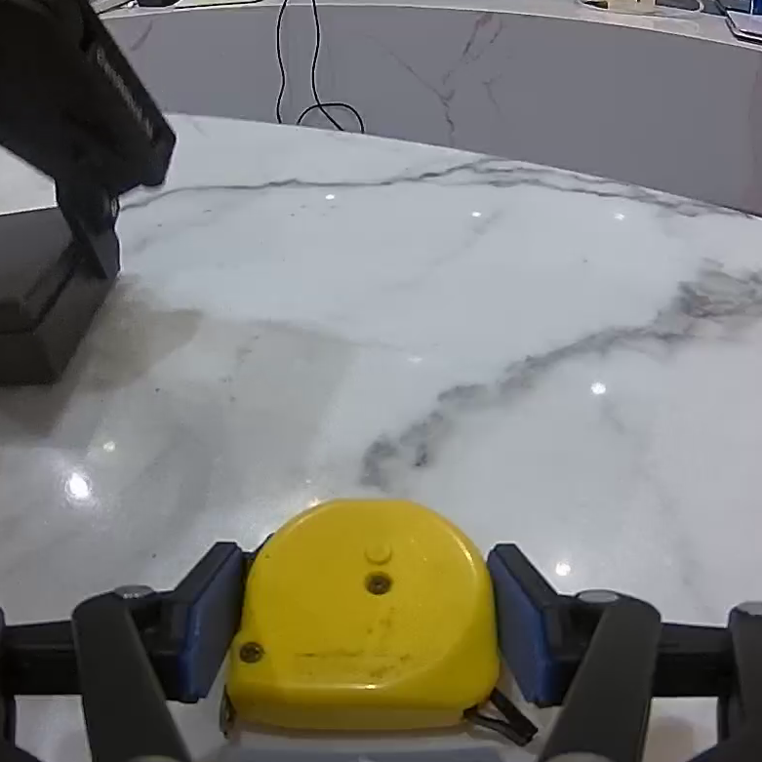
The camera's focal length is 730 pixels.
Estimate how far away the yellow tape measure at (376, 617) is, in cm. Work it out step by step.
Real size ≈ 4.2 cm
Edge pixels: (241, 617), (496, 617)
Size in the image = 496 − 241 = 255 px
Distance from the camera = focal length × real size / size in the image = 730 × 4.2 / 255 = 12.0 cm
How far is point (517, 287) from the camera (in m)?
0.253
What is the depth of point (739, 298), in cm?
24.3
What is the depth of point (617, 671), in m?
0.074
